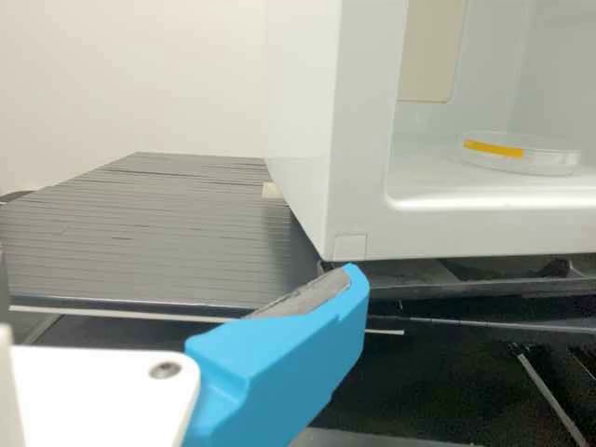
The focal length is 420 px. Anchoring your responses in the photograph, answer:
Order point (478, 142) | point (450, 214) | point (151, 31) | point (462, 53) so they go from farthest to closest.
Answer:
point (151, 31) → point (462, 53) → point (478, 142) → point (450, 214)

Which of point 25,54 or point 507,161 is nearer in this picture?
point 507,161

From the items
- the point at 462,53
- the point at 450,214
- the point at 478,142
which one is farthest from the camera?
the point at 462,53

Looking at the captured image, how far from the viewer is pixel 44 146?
91.0 centimetres

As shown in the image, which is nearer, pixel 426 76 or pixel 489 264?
pixel 489 264

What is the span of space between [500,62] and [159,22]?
2.127 ft

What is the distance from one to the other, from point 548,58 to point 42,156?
946 millimetres

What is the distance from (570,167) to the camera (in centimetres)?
31.9

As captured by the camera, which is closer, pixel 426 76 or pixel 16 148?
pixel 426 76

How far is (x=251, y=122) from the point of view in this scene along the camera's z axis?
886 mm

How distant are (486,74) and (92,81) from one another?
29.79 inches

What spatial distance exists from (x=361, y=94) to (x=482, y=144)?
0.548 feet

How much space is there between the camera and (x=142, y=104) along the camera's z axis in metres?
0.885

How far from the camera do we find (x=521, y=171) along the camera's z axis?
0.315 metres

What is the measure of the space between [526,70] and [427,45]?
0.119 m

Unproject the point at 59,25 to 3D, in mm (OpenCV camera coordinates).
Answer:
(-474, -391, 836)

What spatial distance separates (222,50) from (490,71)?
546 mm

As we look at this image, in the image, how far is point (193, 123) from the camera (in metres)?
0.895

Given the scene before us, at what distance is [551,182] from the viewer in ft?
0.979

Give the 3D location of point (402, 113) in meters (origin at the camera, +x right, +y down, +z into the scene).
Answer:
(0.123, -0.128, 0.492)

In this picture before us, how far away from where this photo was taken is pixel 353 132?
0.208m

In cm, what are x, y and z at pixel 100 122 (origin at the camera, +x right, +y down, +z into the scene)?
(-41.9, -21.3, 89.6)

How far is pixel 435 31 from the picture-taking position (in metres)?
0.461
